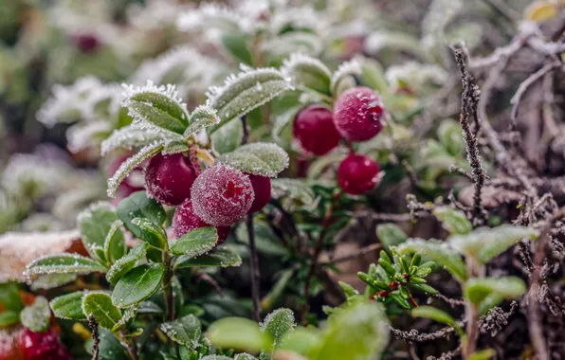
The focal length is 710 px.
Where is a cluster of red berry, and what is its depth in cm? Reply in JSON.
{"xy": [348, 127], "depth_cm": 11.5}
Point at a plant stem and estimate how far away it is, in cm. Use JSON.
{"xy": [254, 269], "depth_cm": 11.6}
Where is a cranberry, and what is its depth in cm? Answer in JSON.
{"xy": [222, 195], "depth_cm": 9.9}
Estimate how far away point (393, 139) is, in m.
0.14
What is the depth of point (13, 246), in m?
0.13
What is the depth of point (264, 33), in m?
0.15
